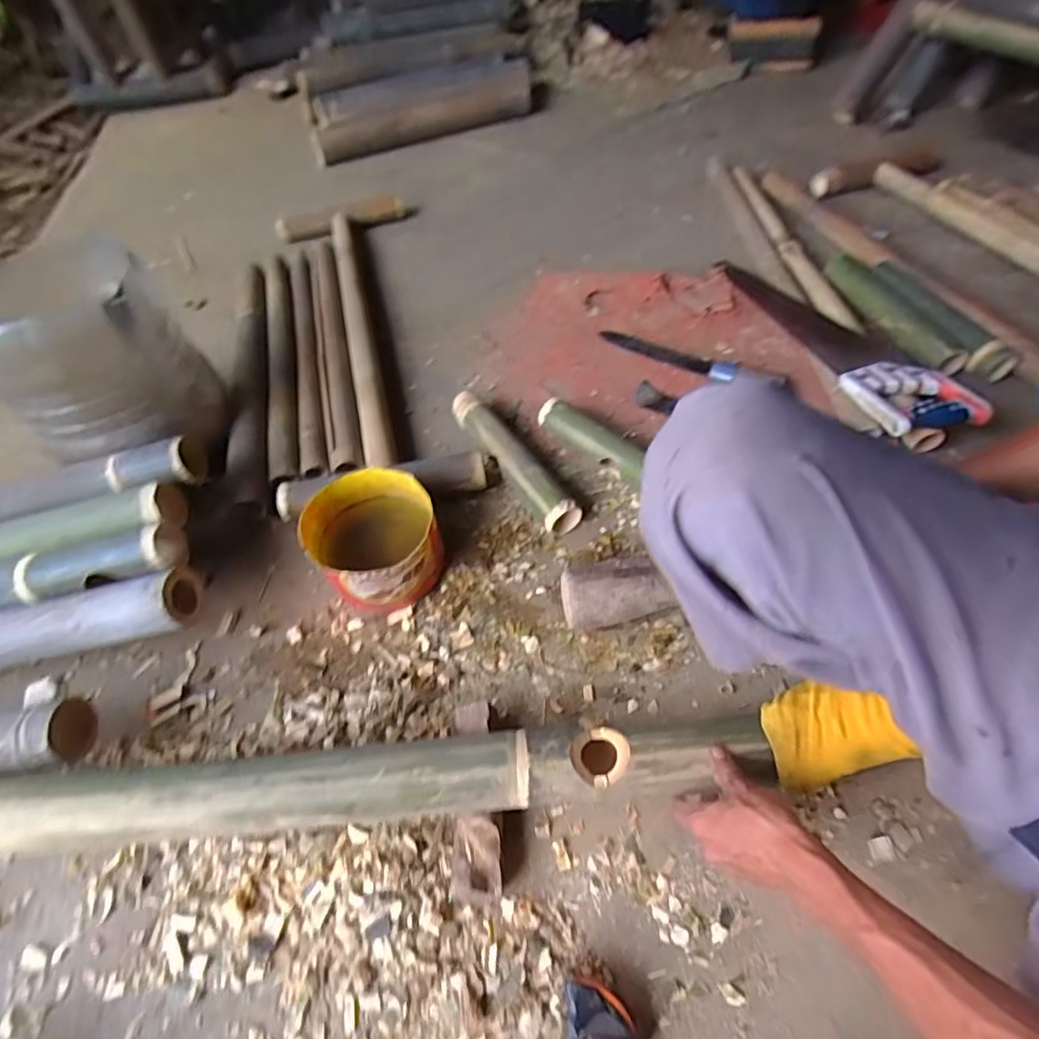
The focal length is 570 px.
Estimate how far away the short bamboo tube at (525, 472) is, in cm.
82.0
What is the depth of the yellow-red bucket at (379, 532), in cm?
71.5
